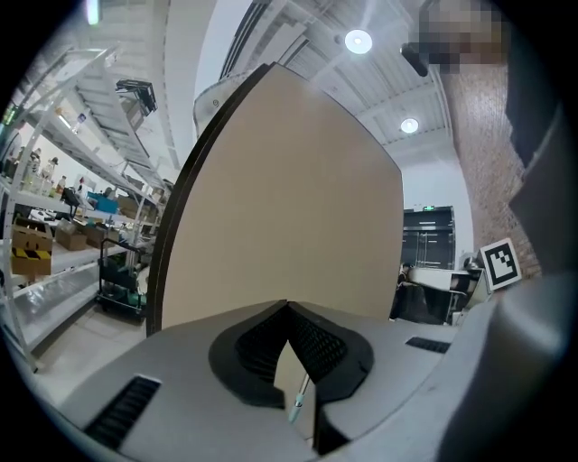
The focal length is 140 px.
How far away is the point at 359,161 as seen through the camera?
0.458m

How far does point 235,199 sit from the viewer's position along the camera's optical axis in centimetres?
25.1

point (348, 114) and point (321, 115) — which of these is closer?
point (321, 115)

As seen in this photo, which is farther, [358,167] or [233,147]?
[358,167]

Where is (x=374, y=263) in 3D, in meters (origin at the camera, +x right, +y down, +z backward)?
(0.325, 0.122, -0.467)

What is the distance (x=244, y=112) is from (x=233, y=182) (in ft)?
0.635

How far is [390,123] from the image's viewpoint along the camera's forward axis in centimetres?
319.6

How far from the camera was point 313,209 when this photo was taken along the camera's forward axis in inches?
13.29

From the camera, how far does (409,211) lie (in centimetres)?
375.3

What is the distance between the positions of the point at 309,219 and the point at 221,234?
199 millimetres

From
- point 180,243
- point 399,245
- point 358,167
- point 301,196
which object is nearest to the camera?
point 180,243

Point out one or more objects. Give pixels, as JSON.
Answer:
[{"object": "mop handle", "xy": [301, 393]}]

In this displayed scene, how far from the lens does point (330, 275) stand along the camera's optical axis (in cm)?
35.4

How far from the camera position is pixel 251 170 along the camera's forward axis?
26.8 centimetres

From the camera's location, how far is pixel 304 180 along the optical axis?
1.081 feet

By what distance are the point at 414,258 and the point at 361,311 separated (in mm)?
5100

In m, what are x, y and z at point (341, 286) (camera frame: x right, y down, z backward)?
(0.156, 0.162, -0.375)

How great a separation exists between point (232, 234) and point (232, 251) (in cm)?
3.2
